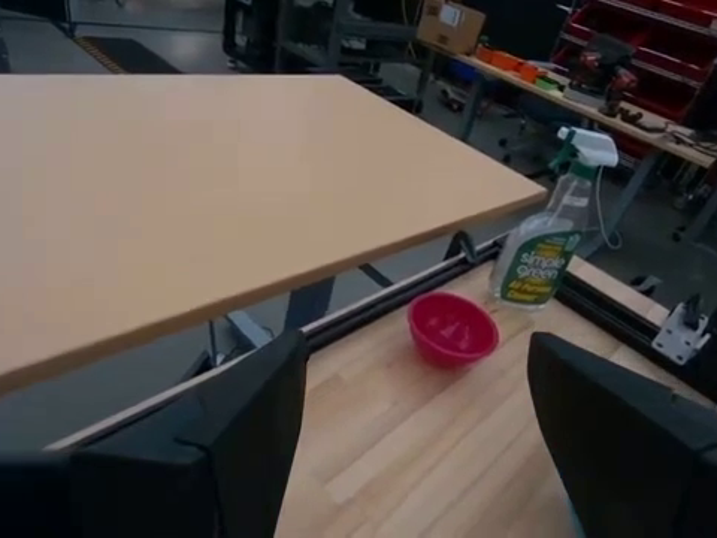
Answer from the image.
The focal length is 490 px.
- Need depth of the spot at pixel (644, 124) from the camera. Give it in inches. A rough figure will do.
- About 111 inches.
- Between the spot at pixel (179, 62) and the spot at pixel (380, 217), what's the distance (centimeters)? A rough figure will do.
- Estimated: 376 centimeters.
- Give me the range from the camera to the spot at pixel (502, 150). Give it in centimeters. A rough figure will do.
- The camera is 391 centimeters from the spot at pixel (502, 150).
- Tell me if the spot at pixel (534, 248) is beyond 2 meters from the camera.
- No.
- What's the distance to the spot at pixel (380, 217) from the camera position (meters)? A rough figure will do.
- 0.82 meters or so.
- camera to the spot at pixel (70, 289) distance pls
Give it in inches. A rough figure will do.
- Roughly 21 inches from the viewpoint.
